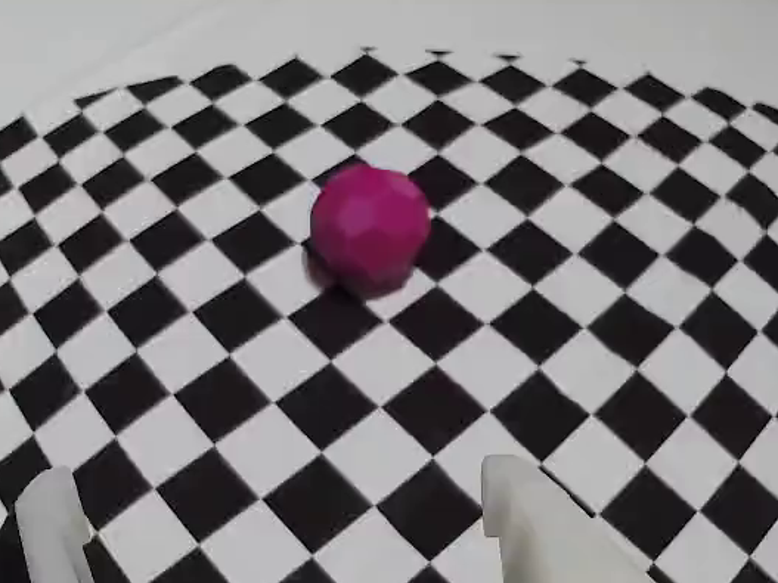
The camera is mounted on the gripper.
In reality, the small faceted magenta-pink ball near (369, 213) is 31 millimetres wide.
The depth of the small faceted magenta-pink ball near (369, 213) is 213 millimetres.
